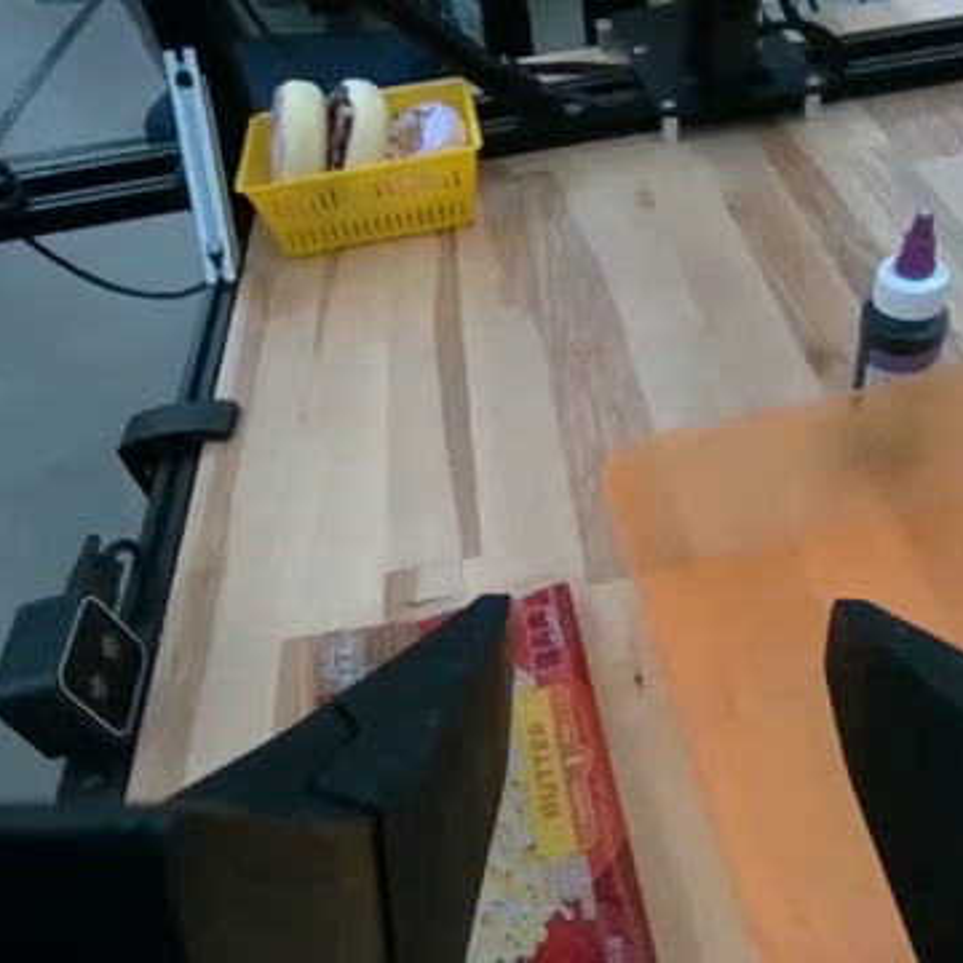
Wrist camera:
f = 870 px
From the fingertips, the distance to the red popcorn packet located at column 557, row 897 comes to 19.6 cm.
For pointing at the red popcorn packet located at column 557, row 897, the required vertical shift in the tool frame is down.
